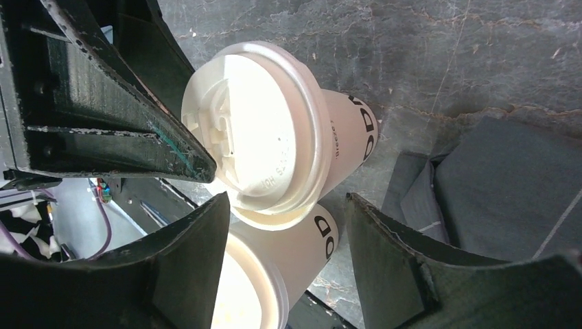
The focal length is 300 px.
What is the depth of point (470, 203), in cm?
16.9
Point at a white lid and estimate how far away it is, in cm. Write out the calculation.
Position in the image: (235, 107)
Endpoints: (206, 63), (284, 193)
Span in the image = √((284 − 206)² + (193 − 63)²) = 152 px
Physical span ≈ 7.5 cm
Distance = focal length × physical span ÷ span in the image = 300 × 7.5 ÷ 152 = 14.8 cm
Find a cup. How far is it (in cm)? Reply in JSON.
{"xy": [275, 260], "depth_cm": 19.1}
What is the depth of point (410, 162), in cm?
22.0
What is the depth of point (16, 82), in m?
0.111
